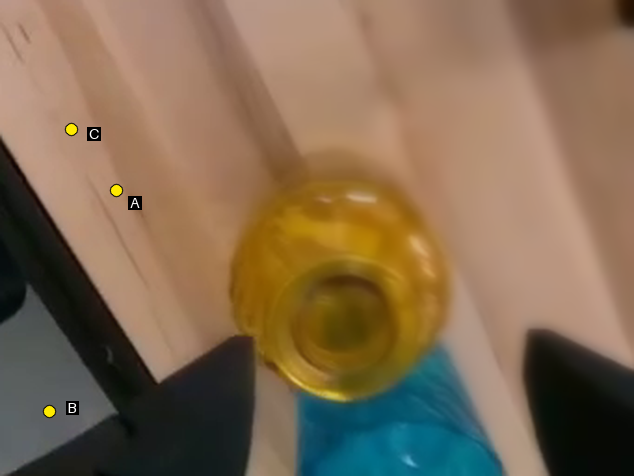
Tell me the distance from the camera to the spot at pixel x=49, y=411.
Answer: Roughly 102.2 centimeters
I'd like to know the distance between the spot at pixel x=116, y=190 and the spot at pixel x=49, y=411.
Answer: Roughly 93.1 centimeters
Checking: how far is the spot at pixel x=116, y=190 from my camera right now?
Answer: Roughly 22.8 centimeters
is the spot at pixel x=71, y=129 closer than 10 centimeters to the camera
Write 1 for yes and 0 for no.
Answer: 0
